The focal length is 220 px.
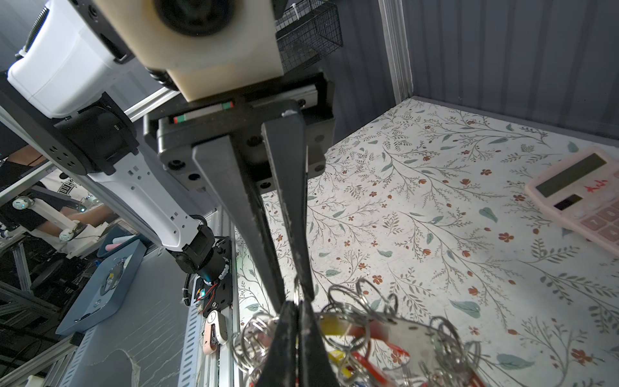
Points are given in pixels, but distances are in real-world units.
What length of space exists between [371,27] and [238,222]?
0.806 metres

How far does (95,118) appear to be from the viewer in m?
0.306

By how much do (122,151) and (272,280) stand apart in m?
0.370

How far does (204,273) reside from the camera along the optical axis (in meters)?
0.498

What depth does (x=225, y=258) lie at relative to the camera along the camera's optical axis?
0.569 metres

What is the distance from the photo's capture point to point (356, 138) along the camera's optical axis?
717mm

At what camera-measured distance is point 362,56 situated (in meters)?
0.714

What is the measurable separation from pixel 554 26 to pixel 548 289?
0.419 metres

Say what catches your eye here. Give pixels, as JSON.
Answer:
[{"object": "pink calculator", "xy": [583, 194]}]

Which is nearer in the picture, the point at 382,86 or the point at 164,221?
the point at 164,221

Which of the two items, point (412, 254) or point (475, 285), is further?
point (412, 254)

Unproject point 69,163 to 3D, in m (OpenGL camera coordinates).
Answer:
(-0.325, 0.033, -0.308)

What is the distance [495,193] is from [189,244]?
585mm

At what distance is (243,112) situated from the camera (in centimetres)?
10.6

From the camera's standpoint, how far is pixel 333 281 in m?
0.405

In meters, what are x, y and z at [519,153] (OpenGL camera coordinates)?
(0.427, 0.064, -0.418)

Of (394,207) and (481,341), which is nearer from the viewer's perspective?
(481,341)

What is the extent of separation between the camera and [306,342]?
69 mm
